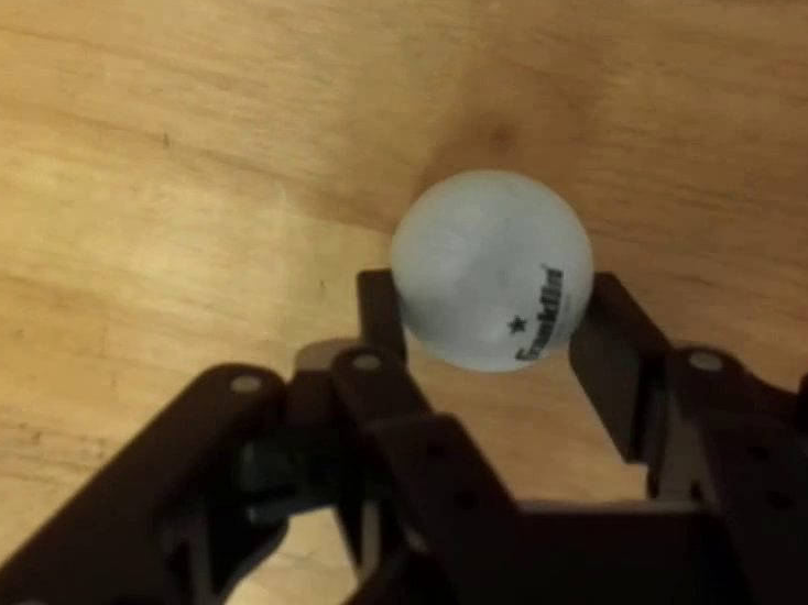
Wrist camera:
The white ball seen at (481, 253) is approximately 0.040 m in width.
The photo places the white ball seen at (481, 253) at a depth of 0.157 m.
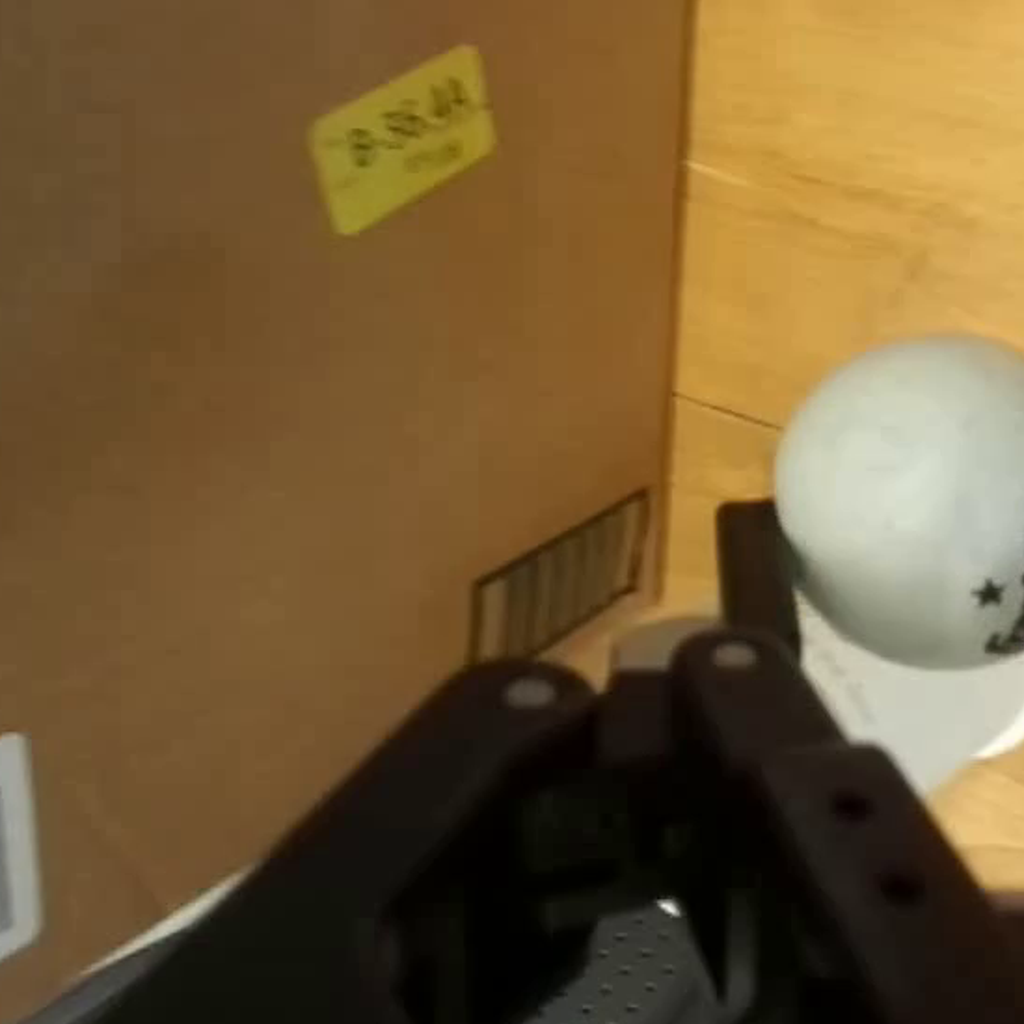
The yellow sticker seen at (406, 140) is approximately 0.025 m in width.
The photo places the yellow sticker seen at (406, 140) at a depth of 0.287 m.
